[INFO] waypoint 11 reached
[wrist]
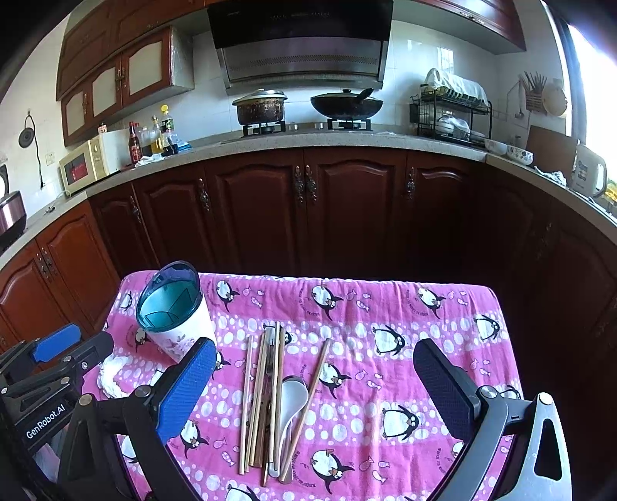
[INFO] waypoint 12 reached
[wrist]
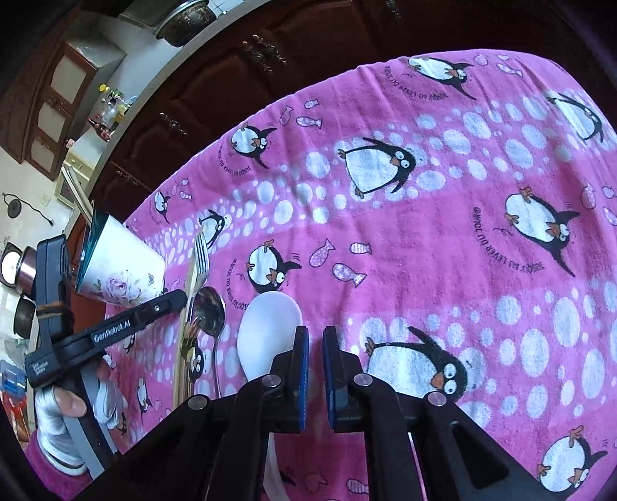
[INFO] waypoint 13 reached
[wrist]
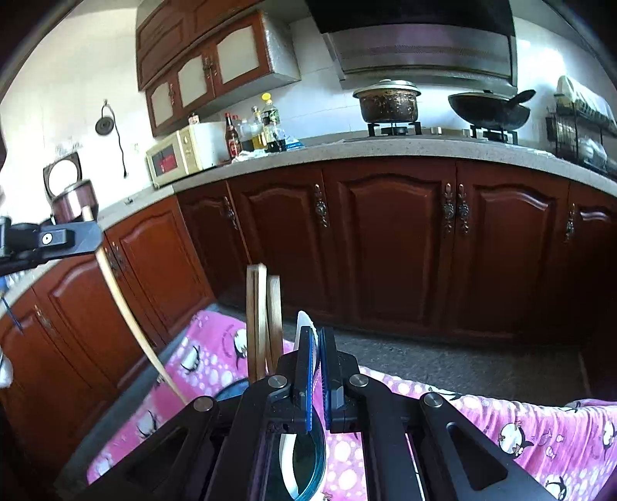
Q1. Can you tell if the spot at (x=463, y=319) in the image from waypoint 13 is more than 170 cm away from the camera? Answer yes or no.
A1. no

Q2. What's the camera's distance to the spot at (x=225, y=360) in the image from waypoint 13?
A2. Close to 33.0 cm.

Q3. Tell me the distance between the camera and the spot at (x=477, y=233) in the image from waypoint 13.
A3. 57.0 cm, roughly.

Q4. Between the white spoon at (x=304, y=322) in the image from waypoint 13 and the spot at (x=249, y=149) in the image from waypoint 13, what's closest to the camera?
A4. That would be the white spoon at (x=304, y=322) in the image from waypoint 13.

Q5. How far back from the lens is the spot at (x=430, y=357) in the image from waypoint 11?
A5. The spot at (x=430, y=357) in the image from waypoint 11 sits about 9.0 cm away.

